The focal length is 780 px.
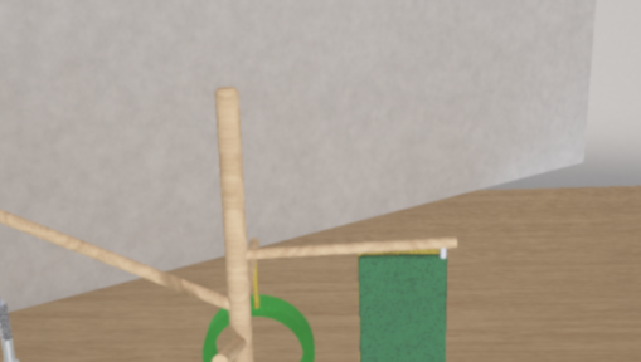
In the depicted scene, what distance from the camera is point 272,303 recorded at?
25.21 inches

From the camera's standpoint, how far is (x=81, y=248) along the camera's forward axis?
1.625 ft

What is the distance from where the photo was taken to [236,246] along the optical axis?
49.1cm

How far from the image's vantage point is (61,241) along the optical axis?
0.494 metres

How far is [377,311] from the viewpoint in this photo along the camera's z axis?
51.0cm

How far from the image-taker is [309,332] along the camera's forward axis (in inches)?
25.46

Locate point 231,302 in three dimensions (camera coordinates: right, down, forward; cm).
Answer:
(-5.8, 8.0, 50.3)

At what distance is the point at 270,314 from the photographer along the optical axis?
63.2cm

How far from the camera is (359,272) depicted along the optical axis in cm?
50.3

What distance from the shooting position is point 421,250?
1.671 feet
